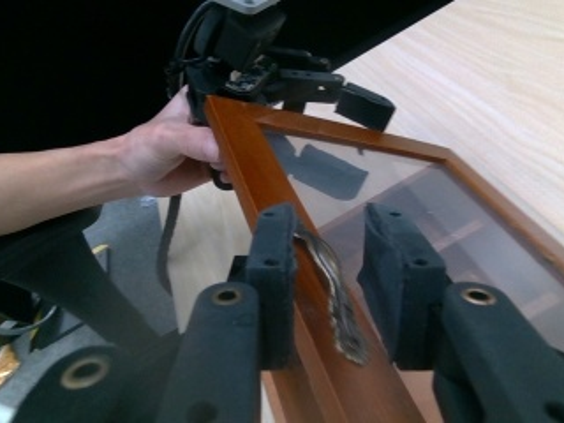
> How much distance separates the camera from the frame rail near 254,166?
18.5 centimetres
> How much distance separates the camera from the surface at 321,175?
20.7 centimetres
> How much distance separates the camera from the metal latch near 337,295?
11.5 centimetres
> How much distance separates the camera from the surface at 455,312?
6.8 centimetres
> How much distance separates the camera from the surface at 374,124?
28.2 centimetres
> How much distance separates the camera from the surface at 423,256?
8.0 centimetres
